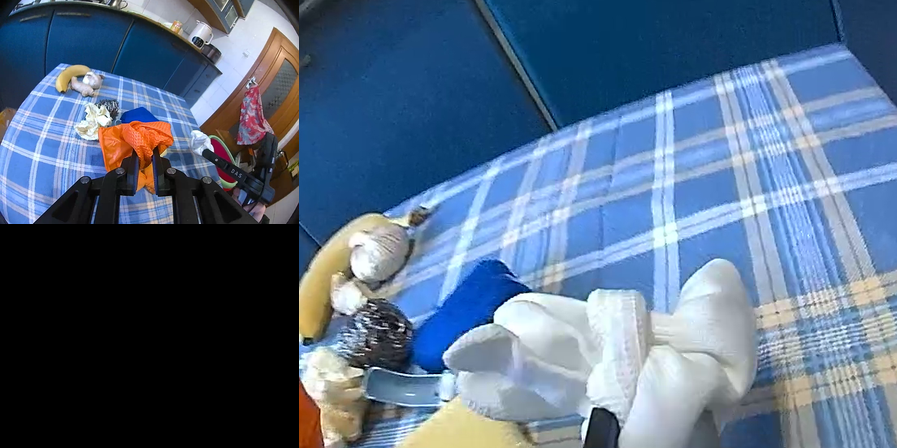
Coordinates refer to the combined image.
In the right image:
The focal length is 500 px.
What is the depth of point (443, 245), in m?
0.35
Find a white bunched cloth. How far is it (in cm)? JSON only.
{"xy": [655, 345], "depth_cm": 12.3}
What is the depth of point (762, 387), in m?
0.18
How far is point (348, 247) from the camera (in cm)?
38.8
